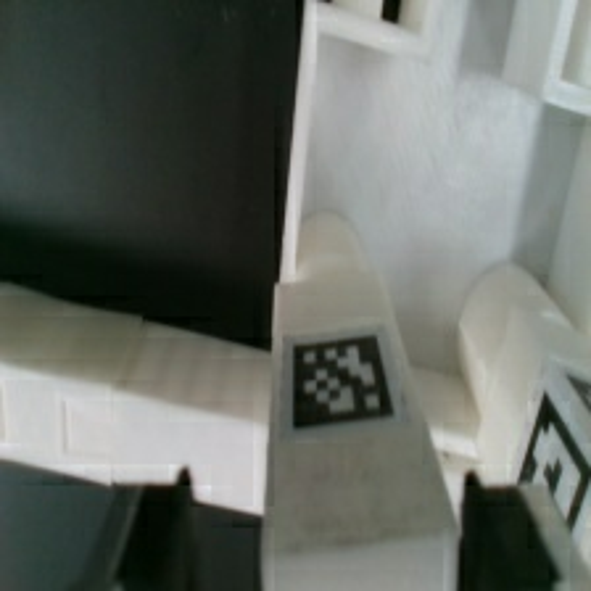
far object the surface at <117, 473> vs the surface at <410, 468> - the surface at <117, 473>
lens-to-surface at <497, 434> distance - 13.2 cm
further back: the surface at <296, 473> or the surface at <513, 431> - the surface at <513, 431>
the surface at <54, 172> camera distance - 14.6 cm
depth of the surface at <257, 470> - 13.9 cm
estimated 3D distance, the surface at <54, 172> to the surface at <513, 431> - 15.8 cm
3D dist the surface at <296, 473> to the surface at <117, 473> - 8.9 cm
